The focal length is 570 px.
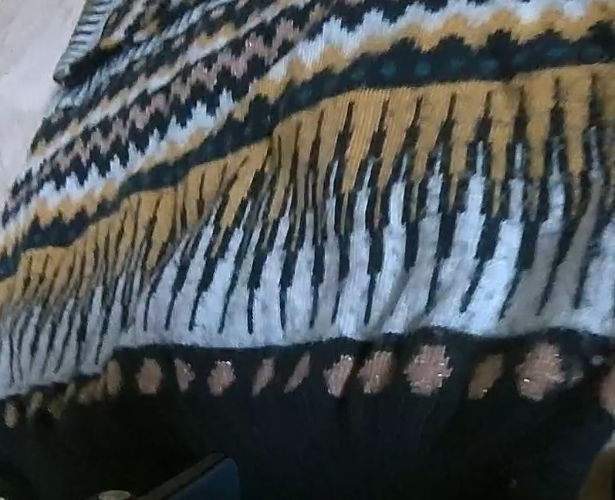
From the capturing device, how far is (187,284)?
19.5 cm

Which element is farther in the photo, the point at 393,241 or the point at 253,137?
the point at 253,137

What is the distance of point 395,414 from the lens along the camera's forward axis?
13.1 centimetres

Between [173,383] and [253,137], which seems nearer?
[173,383]

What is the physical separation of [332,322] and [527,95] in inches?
3.37

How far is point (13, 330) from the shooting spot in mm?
266

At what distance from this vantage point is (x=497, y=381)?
0.122 m

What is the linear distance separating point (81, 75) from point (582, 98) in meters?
0.360

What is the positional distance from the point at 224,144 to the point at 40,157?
198 mm

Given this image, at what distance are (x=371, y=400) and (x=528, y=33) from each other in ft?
0.405

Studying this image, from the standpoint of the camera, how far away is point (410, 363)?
135 millimetres

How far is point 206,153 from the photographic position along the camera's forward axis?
230 mm

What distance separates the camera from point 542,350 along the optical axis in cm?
11.9

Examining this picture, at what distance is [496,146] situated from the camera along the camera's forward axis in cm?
15.1

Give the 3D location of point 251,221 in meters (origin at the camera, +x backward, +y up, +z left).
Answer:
(-0.192, 0.010, 0.019)

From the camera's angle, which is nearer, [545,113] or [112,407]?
[545,113]

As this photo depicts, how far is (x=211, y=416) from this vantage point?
166 mm

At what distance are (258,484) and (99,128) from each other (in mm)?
241

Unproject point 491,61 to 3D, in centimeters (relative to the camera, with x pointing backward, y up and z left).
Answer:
(-16.8, 6.1, -5.5)

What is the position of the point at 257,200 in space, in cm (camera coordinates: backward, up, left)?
(-19.6, 1.7, 1.7)

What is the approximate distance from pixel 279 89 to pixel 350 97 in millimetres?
40

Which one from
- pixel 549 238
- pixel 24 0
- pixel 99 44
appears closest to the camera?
pixel 549 238

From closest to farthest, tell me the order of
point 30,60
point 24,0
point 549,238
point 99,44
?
point 549,238
point 99,44
point 30,60
point 24,0
